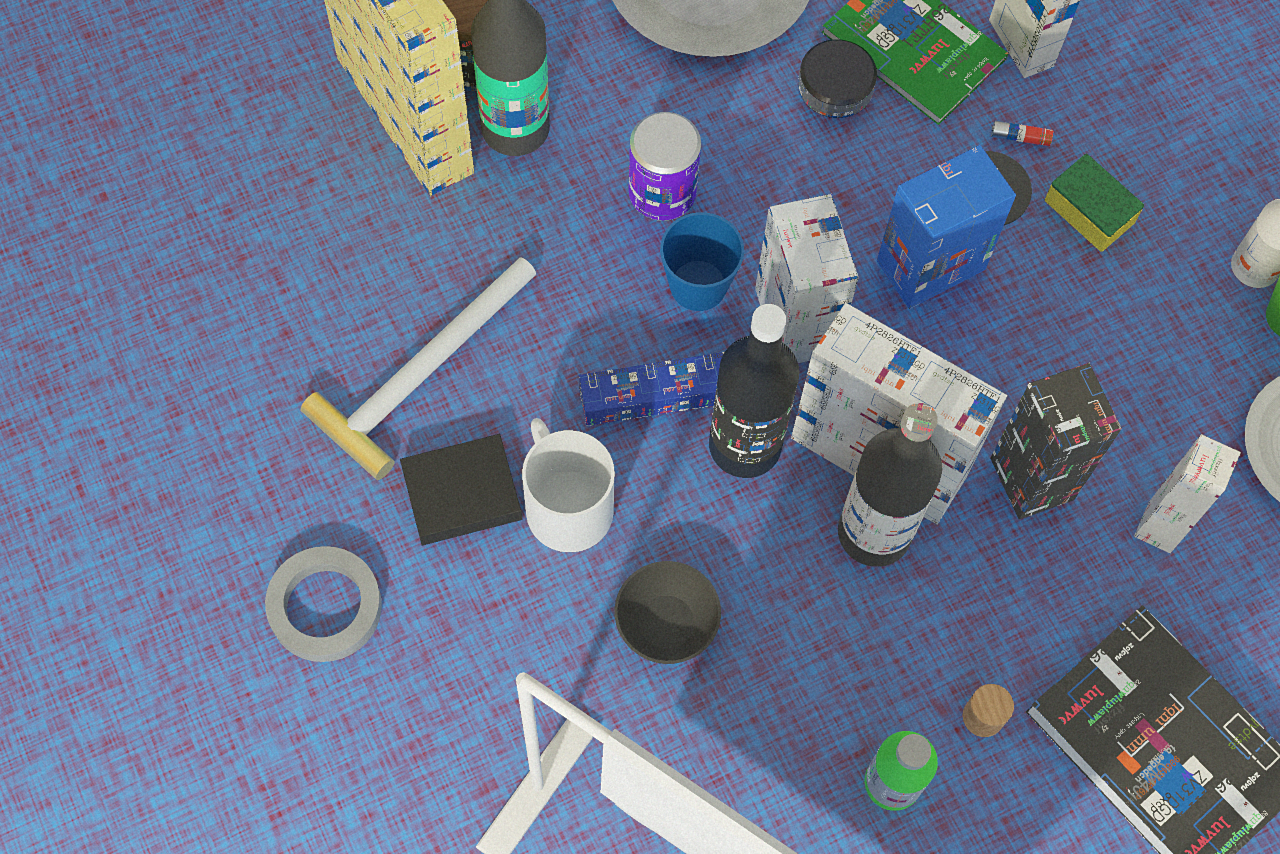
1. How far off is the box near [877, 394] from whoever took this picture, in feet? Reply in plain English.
The camera is separated from the box near [877, 394] by 5.9 feet.
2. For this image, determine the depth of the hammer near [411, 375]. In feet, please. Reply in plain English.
The hammer near [411, 375] appears at a camera distance of 6.6 feet.
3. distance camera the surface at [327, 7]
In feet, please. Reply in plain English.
The surface at [327, 7] has a depth from the camera of 6.8 feet.
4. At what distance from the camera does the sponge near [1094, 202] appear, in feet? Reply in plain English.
From where the picture was taken, the sponge near [1094, 202] is about 6.8 feet away.
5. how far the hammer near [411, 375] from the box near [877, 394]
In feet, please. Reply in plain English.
The vector from the hammer near [411, 375] to the box near [877, 394] has a length of 1.6 feet.
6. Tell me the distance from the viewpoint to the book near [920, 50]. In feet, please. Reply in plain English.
The camera sees the book near [920, 50] at a depth of 7.1 feet.
